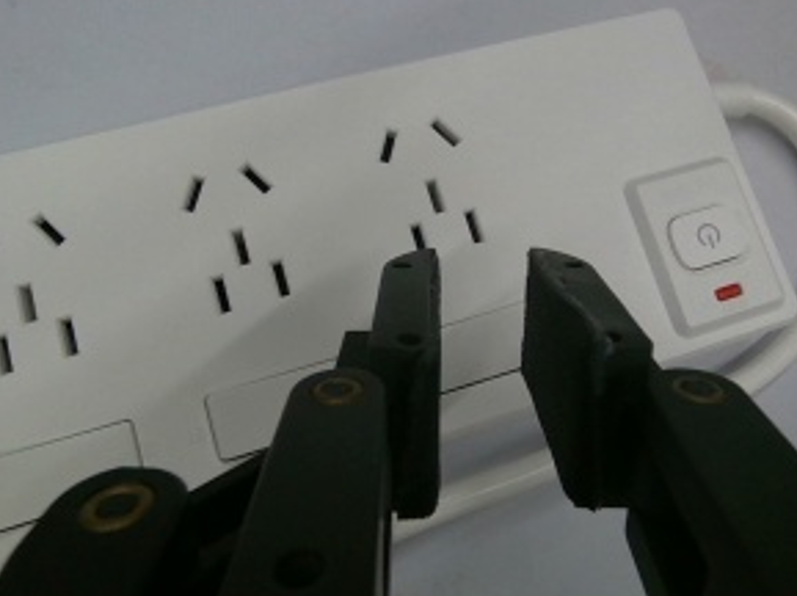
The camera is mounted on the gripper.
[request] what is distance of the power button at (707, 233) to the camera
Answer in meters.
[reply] about 0.138 meters
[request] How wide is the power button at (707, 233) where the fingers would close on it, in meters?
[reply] about 0.012 meters
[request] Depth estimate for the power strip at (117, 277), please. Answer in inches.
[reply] about 4.9 inches
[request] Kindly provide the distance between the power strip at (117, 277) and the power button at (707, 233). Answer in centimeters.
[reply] about 13.0 centimeters
